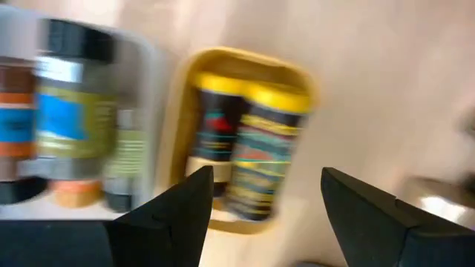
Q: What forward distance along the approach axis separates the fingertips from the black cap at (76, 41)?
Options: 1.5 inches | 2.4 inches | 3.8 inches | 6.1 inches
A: 2.4 inches
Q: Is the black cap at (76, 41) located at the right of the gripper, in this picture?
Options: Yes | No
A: No
